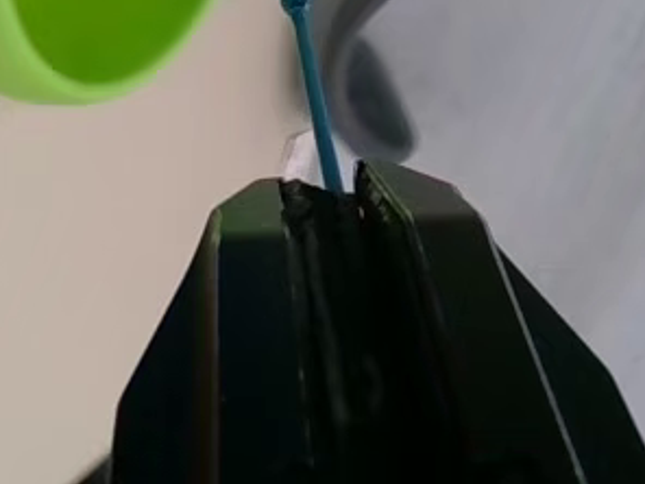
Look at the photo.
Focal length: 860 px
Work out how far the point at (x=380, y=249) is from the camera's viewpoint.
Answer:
7.4 cm.
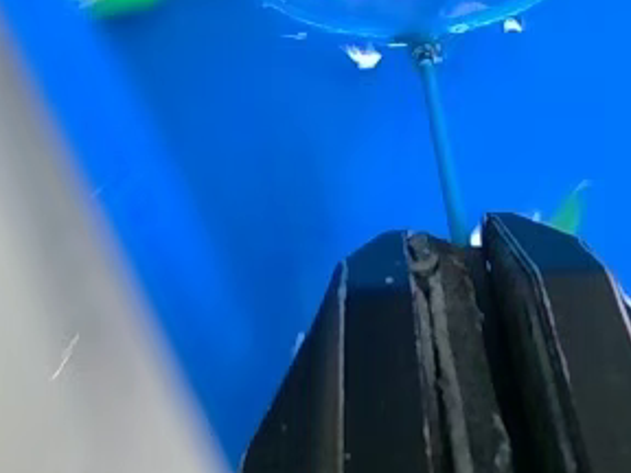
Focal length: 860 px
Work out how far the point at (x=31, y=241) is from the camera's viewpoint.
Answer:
18.0 cm.
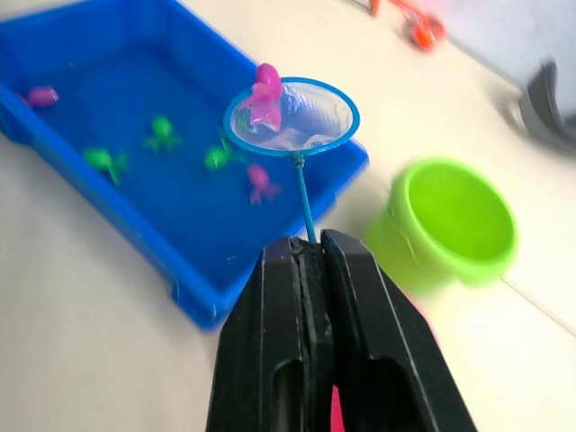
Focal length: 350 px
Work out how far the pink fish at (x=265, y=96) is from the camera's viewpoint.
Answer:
20.4 cm.
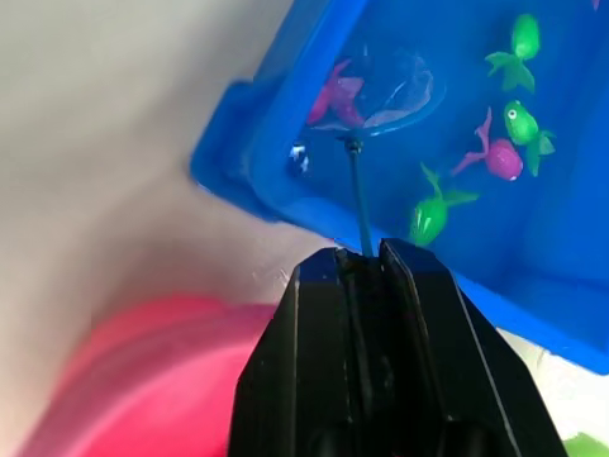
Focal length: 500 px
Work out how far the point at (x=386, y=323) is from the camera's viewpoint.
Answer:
7.1 cm.
